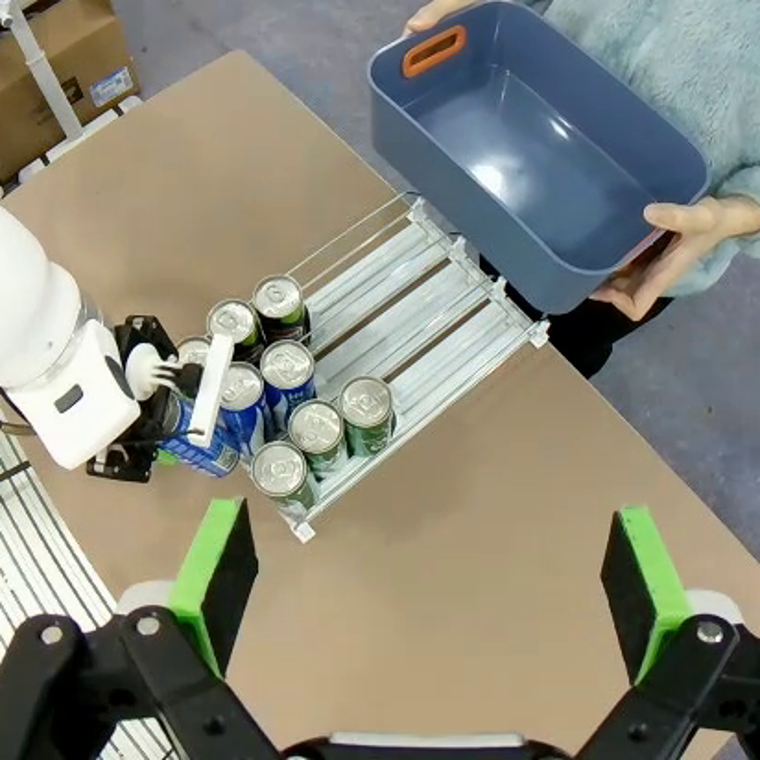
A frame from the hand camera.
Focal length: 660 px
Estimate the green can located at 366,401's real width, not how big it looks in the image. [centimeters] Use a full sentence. The width of the green can located at 366,401 is 4.8 cm.
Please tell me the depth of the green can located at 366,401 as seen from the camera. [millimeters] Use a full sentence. The distance between the lens and the green can located at 366,401 is 621 mm.
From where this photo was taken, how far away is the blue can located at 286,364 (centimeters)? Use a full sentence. The camera is separated from the blue can located at 286,364 by 63.1 cm.
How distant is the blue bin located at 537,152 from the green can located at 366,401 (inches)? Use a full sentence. Taking depth into account, the green can located at 366,401 and the blue bin located at 537,152 are 12.4 in apart.
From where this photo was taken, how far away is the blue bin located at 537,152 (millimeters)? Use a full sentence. From where the picture was taken, the blue bin located at 537,152 is about 676 mm away.
